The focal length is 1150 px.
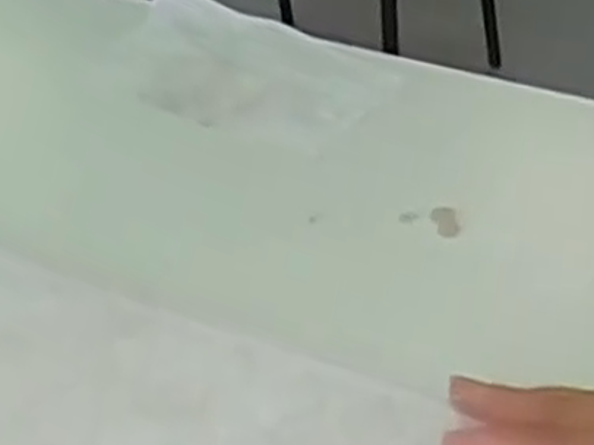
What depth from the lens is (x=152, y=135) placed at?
2.028ft

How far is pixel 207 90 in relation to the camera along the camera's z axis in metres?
0.624

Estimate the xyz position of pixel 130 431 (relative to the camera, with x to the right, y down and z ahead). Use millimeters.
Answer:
(-62, 77, 436)

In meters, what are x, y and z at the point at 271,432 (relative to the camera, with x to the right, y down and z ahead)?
(-0.009, 0.077, 0.431)

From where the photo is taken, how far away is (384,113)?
622mm

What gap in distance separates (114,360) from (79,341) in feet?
0.067

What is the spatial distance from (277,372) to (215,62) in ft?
0.774

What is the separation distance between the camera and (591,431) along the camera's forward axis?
374mm

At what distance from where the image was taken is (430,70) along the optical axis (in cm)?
63.3

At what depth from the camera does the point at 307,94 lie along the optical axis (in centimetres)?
60.7

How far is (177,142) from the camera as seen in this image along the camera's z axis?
0.611 m

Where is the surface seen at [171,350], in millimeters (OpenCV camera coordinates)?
(-50, 51, 463)

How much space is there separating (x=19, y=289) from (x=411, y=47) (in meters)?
1.816

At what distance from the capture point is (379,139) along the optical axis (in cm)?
62.0

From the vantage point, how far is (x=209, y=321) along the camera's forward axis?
479mm
